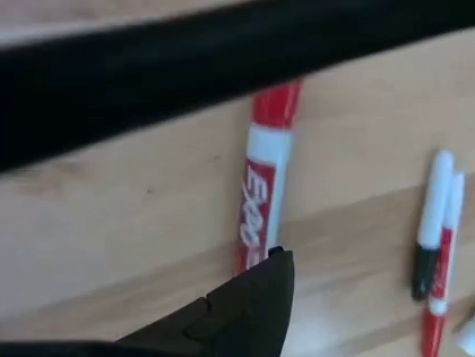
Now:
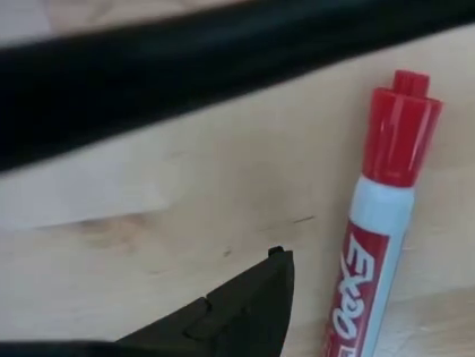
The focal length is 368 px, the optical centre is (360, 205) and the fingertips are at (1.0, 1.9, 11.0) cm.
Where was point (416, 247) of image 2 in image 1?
[298, 178]
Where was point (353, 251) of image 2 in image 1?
[251, 179]
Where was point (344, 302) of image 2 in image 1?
[248, 218]
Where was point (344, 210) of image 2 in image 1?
[241, 151]
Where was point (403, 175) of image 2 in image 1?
[281, 121]
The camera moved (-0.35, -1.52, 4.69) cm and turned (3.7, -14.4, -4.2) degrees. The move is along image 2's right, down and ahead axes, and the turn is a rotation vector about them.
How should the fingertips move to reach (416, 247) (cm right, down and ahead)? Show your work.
Same point in image 1: (298, 178)
Lens distortion: small
Without the rotation = (298, 178) rotated by (-3.7, 14.4, 4.2) degrees = (392, 201)
Shift in y = 201 - 247 = -46 px
Pixels from centre = 201 - 205 = -4 px
Depth = (focal length * move down - pixels from centre * move ahead) / shift = (368 * (-1.52) - (-4) * 4.69) / (-46) = (-559.36 - (-18.76)) / (-46) = -540.6 / (-46) = 11.8 cm
Right of the camera = (x - centre x) * depth / focal length = (416 - 360) * 11.8 / 368 = 1.8 cm
Down from the camera = (y - centre y) * depth / focal length = (247 - 205) * 11.8 / 368 = 1.3 cm
Offset = (right, down, depth) - fingertips = (1.8, 1.3, 11.8) - (1.0, 1.9, 11.0) = (0.8, -0.6, 0.8) cm
Is that point where the fingertips would close? maybe
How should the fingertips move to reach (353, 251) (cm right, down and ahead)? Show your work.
Same point in image 1: (251, 179)
Lens distortion: small
Without the rotation = (251, 179) rotated by (-3.7, 14.4, 4.2) degrees = (348, 199)
Shift in y = 199 - 251 = -52 px
Pixels from centre = 199 - 205 = -6 px
Depth = (focal length * move down - pixels from centre * move ahead) / shift = (368 * (-1.52) - (-6) * 4.69) / (-52) = (-559.36 - (-28.14)) / (-52) = -531.22 / (-52) = 10.2 cm
Right of the camera = (x - centre x) * depth / focal length = (353 - 360) * 10.2 / 368 = -0.2 cm
Down from the camera = (y - centre y) * depth / focal length = (251 - 205) * 10.2 / 368 = 1.3 cm
Offset = (right, down, depth) - fingertips = (-0.2, 1.3, 10.2) - (1.0, 1.9, 11.0) = (-1.2, -0.6, -0.8) cm
Is that point where the fingertips would close? yes
